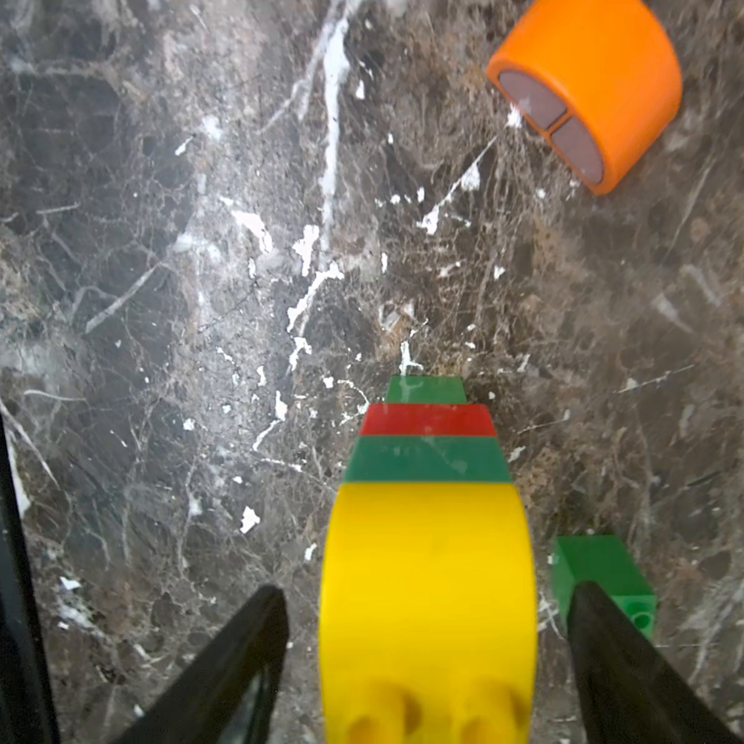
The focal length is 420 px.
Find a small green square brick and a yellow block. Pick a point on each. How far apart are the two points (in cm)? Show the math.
Small green square brick: pixel (590, 558), depth ≈ 19.6 cm
Yellow block: pixel (427, 643), depth ≈ 6.1 cm
Offset across the image ≈ 8.8 cm
Depth offset = 19.6 - 6.1 = 13.5 cm
Straight-line distance = √(offset across the image² + depth offset²) = √(8.8² + 13.5²) = 16.1 cm
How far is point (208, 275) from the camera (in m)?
0.179
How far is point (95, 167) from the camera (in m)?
0.168
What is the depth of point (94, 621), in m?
0.224
